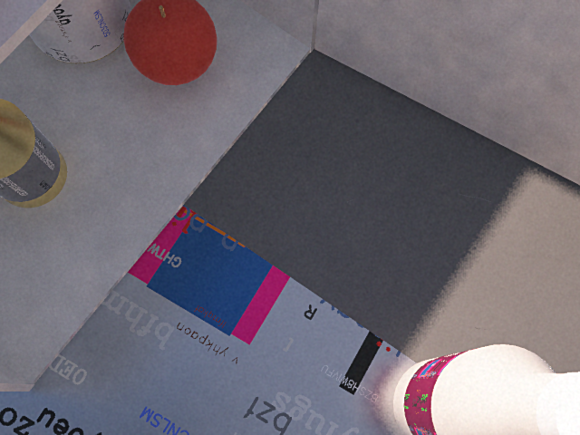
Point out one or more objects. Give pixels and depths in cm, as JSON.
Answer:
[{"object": "bottle", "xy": [4, 150], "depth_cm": 38.2}]

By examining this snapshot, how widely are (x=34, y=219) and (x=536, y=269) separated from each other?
347 mm

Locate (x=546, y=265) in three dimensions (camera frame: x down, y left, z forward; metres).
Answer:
(0.034, -0.180, 0.454)

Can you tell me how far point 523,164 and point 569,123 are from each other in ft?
0.23

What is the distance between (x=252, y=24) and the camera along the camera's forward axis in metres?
0.49

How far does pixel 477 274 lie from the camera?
452 millimetres

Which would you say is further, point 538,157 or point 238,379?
point 538,157

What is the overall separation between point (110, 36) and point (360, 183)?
0.20 m

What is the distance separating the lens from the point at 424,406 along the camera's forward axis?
333 millimetres

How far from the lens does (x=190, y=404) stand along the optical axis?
1.409ft

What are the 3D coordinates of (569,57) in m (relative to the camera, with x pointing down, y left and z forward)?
(-0.087, -0.153, 0.352)

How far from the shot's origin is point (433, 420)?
12.39 inches

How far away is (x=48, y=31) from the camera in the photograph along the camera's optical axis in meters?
0.44

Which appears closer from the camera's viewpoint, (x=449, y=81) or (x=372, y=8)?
(x=372, y=8)

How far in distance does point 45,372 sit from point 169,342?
0.08 m

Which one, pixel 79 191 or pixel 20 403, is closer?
pixel 20 403

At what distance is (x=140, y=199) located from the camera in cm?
45.8

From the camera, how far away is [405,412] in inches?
15.22
